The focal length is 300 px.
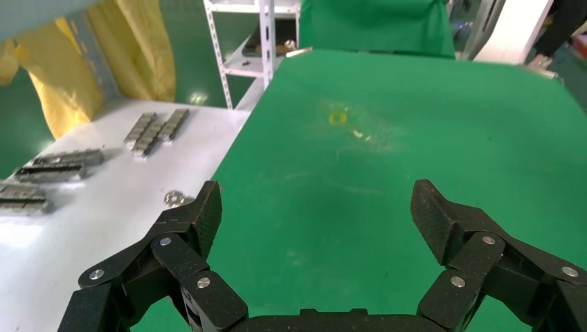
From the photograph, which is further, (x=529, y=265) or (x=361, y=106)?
(x=361, y=106)

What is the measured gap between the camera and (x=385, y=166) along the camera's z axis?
443mm

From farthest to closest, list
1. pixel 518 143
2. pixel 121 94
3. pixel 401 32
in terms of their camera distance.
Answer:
pixel 401 32
pixel 121 94
pixel 518 143

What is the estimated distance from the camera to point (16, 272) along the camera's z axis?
0.42m

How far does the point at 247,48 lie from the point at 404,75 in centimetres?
130.8

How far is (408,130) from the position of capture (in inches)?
19.80

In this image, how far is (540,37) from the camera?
5.178ft

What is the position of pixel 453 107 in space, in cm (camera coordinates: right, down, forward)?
(29.3, -11.4, 55.0)

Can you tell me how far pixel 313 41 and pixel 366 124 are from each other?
881 millimetres

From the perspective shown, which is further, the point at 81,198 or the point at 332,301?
the point at 81,198

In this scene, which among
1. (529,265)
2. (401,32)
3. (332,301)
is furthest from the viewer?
(401,32)

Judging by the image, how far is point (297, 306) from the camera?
0.988ft

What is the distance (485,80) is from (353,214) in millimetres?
466

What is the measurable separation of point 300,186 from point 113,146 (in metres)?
0.45

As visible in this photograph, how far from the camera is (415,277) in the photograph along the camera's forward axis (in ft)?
1.06

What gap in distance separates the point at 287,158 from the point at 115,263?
0.37 meters

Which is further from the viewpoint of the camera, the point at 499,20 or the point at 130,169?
the point at 499,20

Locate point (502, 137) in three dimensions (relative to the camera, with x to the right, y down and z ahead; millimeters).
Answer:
(339, -53, 487)

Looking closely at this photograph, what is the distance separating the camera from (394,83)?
61.3 cm

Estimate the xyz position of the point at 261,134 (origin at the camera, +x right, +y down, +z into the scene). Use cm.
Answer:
(-5.4, -5.8, 49.7)

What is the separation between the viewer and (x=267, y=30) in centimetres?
59.7

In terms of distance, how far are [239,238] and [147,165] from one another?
1.074ft

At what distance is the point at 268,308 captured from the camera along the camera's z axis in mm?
300
